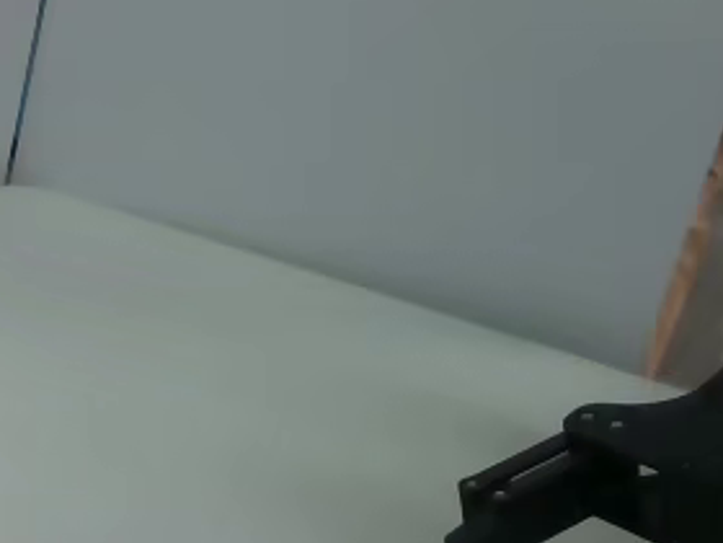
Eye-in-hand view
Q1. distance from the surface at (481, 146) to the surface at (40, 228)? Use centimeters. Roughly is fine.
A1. 25 centimeters

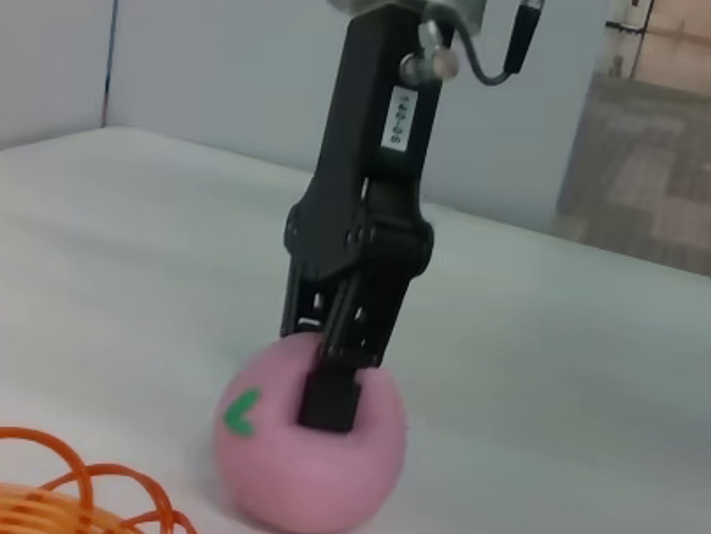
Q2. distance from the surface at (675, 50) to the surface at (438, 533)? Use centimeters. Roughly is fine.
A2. 391 centimeters

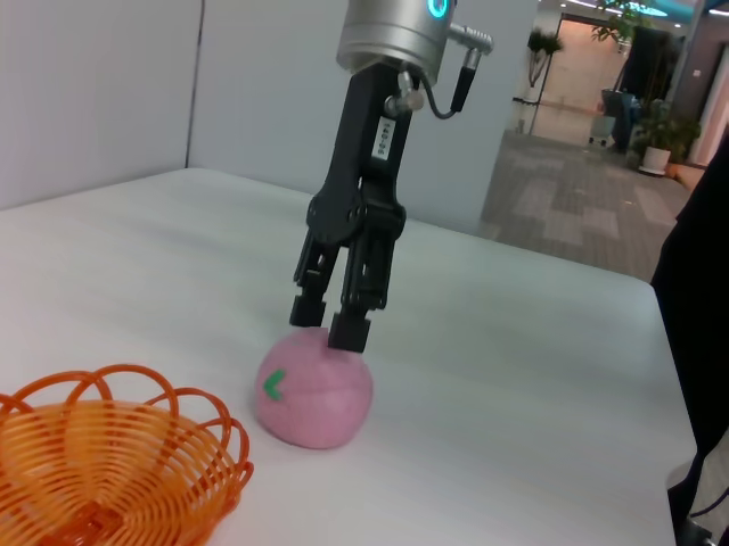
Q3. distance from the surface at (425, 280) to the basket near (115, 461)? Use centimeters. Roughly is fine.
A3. 40 centimeters

